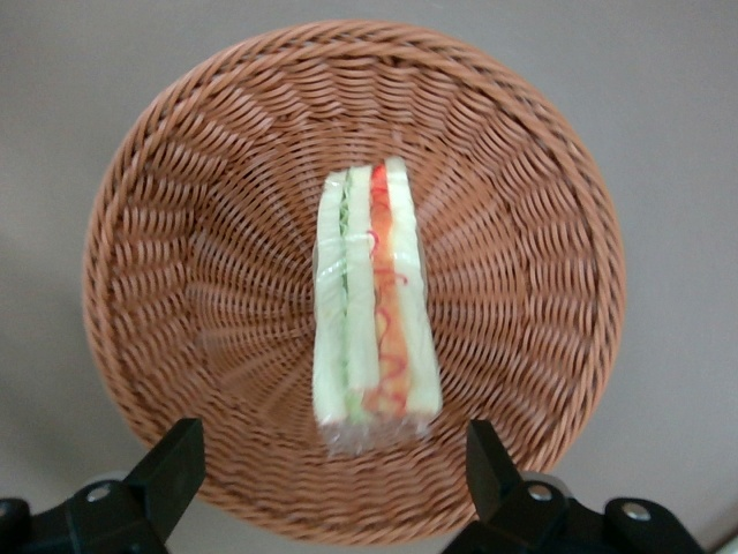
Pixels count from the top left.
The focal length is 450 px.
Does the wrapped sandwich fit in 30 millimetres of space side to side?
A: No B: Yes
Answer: A
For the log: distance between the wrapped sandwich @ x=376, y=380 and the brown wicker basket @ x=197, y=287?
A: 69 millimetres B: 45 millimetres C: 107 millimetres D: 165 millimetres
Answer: D
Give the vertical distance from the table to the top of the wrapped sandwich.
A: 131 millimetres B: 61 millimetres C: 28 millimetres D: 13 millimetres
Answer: A
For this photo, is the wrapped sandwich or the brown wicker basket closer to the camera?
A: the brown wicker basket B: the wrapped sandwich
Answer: B
